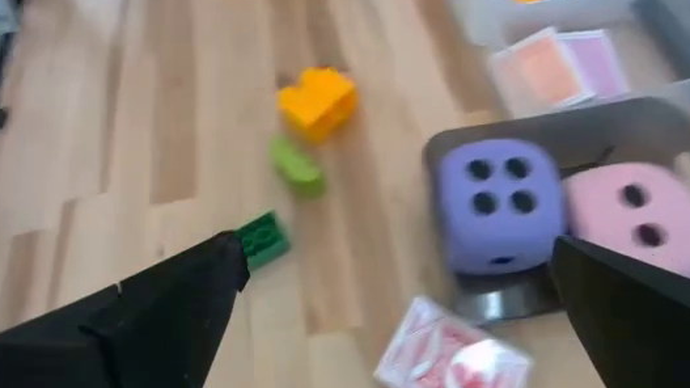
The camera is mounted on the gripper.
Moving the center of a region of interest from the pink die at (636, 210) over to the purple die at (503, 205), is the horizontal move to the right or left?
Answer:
left
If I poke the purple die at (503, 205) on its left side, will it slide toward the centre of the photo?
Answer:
no
